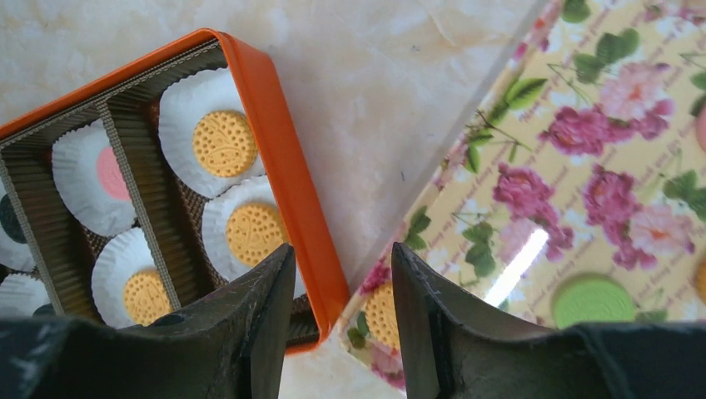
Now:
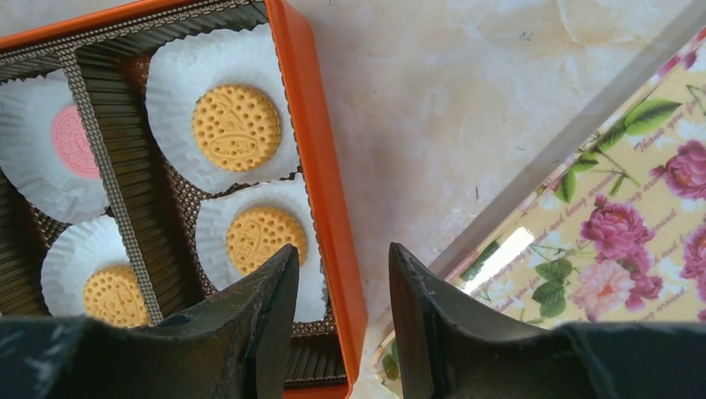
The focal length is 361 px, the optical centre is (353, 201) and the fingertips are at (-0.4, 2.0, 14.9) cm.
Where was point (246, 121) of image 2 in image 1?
[230, 136]
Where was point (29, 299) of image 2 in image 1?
[82, 301]
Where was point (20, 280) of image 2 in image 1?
[75, 286]
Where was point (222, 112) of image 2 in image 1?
[212, 132]
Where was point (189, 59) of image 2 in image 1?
[187, 98]
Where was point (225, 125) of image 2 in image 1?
[215, 141]
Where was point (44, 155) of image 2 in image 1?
[92, 188]
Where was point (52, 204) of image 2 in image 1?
[98, 224]
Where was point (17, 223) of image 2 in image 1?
[73, 242]
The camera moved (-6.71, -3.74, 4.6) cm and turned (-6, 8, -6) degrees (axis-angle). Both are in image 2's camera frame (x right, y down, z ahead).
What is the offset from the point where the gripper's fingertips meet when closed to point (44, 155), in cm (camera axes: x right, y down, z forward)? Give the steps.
Match in image 1: (92, 188)
Lens distortion: small
Without the rotation = (92, 188) rotated by (6, -8, 6) degrees = (7, 112)
Shift in y = 112 - 155 = -43 px
Pixels from centre = 112 - 201 = -89 px
Depth = (focal length × move down - pixels from centre × move ahead) / shift = (361 × (-3.74) - (-89) × 4.6) / (-43) = (-1350.14 - (-409.4)) / (-43) = -940.74 / (-43) = 21.9 cm
Right of the camera ≈ -19.0 cm
Down from the camera ≈ -2.8 cm
Offset = (right, down, depth) - fingertips = (-19.0, -2.8, 21.9) - (-0.4, 2.0, 14.9) = (-18.6, -4.8, 7.0) cm
Between the fingers? no
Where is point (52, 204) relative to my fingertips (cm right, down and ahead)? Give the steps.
Match in image 1: (98, 224)
Lens distortion: small
Without the rotation = (98, 224) rotated by (6, -8, 6) degrees = (14, 154)
Shift in y = 154 - 204 = -50 px
Pixels from centre = 154 - 201 = -47 px
Depth = (focal length × move down - pixels from centre × move ahead) / shift = (361 × (-3.74) - (-47) × 4.6) / (-50) = (-1350.14 - (-216.2)) / (-50) = -1133.94 / (-50) = 22.7 cm
Right of the camera ≈ -19.3 cm
Down from the camera ≈ 0.1 cm
Offset = (right, down, depth) - fingertips = (-19.3, 0.1, 22.7) - (-0.4, 2.0, 14.9) = (-18.9, -1.9, 7.8) cm
Between the fingers? no
